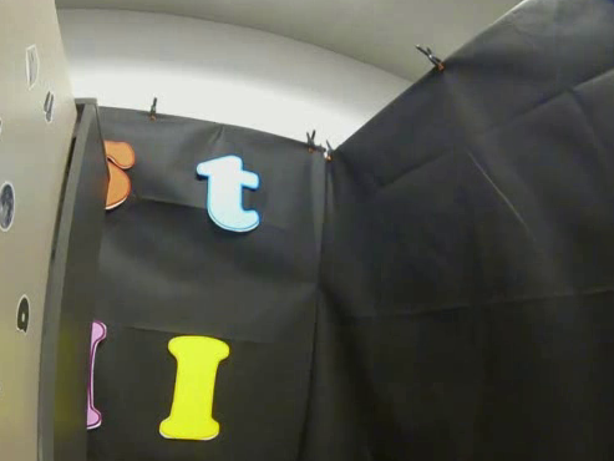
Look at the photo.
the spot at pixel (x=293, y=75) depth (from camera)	1908 mm.
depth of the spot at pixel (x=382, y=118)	1018 mm.
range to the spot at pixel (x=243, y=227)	1007 mm.
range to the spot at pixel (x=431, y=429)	622 mm.
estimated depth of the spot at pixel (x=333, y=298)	998 mm.
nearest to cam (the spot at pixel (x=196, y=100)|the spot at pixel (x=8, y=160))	The spot at pixel (x=8, y=160).
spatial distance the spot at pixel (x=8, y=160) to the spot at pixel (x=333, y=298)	851 mm.
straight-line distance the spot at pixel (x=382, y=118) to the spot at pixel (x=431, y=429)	813 mm.
